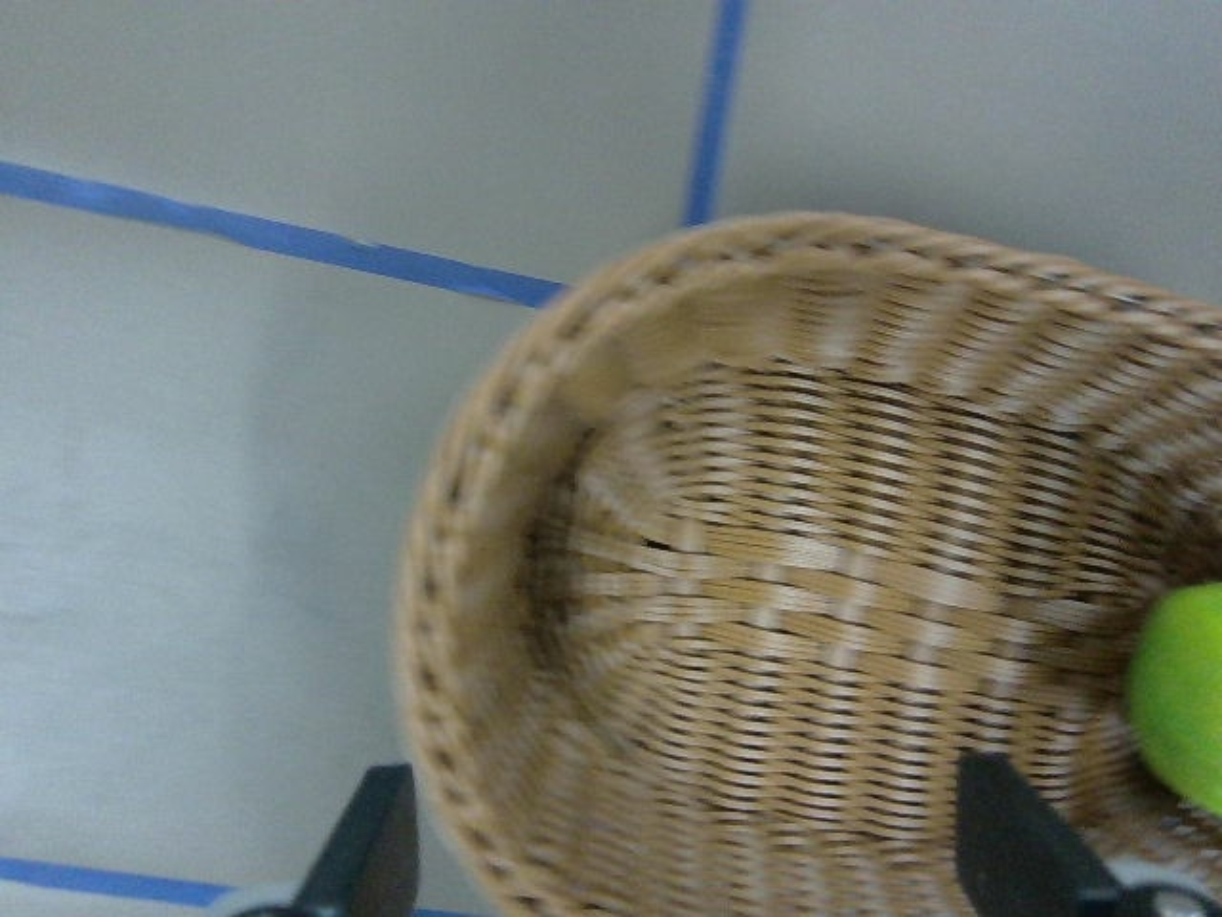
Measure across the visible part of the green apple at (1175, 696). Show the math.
Actual size ≈ 6.5 cm
Edges: (1175, 591), (1175, 789)
Size in the image = 789 − 591 = 198 px
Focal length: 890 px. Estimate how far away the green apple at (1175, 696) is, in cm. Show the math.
Depth = focal length × actual size / size in the image = 890 × 6.5 / 198 = 29.2 cm
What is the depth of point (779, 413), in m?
0.30
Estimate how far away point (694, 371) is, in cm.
29.5
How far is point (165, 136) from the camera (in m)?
0.27
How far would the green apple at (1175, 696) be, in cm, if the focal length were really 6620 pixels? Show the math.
Depth = focal length × actual size / size in the image = 6620 × 6.5 / 198 = 217.3 cm
